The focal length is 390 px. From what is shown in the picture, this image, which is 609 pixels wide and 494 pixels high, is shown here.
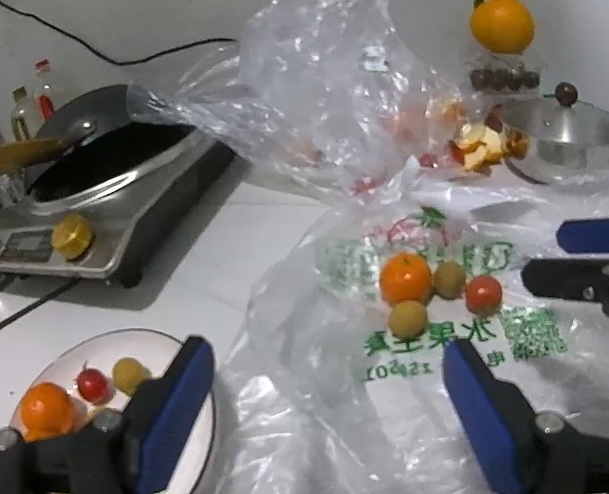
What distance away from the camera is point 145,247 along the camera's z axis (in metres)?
0.390

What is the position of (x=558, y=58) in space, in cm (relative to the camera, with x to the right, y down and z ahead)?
(45.4, -34.2, 52.9)

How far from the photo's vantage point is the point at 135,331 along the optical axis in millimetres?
270

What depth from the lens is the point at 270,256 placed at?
372 millimetres

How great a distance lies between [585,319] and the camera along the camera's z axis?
21.9 cm

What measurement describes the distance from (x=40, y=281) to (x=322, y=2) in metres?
0.480

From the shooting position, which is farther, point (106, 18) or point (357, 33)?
point (106, 18)

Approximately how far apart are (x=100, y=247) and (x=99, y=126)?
254 mm

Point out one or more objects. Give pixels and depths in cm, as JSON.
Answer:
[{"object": "small tomato", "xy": [483, 293], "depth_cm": 24.8}, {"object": "mandarin", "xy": [405, 277], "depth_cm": 26.7}, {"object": "flattened printed plastic bag", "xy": [391, 425], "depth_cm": 20.6}]

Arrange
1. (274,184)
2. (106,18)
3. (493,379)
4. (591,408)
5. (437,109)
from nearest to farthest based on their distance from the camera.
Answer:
(493,379)
(591,408)
(437,109)
(274,184)
(106,18)

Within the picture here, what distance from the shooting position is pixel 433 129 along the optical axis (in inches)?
15.42

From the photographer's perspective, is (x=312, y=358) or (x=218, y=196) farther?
(x=218, y=196)

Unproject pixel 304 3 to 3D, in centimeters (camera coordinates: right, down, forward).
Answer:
(-0.3, -23.9, 32.8)

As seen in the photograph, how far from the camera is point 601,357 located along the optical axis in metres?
0.195

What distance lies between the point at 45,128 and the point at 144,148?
0.223 meters

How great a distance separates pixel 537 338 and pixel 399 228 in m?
0.144

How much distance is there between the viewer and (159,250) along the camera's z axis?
42.3 cm

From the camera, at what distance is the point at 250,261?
37.2cm
